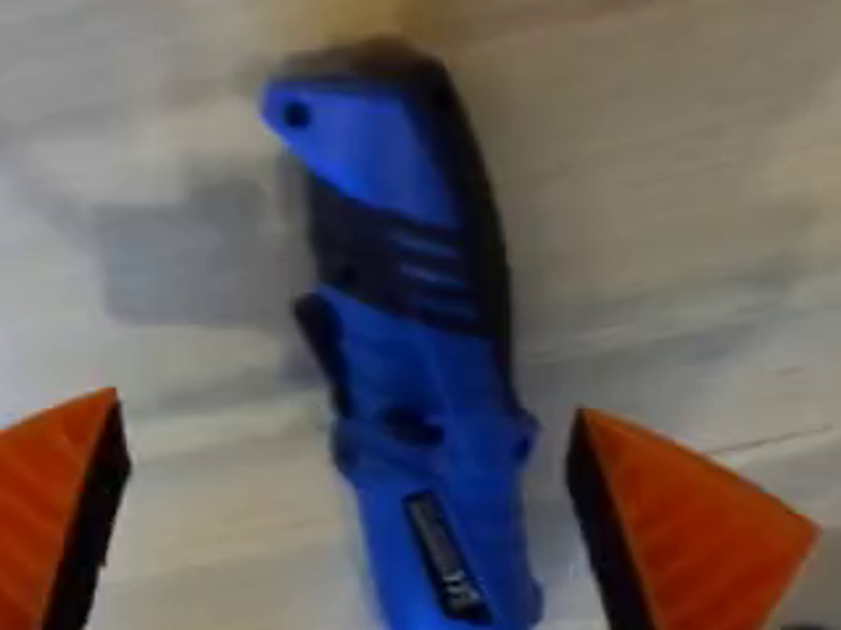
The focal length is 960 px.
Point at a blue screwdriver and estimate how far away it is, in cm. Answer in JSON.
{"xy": [412, 396], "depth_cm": 24.4}
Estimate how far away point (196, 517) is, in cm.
30.8
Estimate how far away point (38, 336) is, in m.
0.27
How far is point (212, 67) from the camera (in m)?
0.24
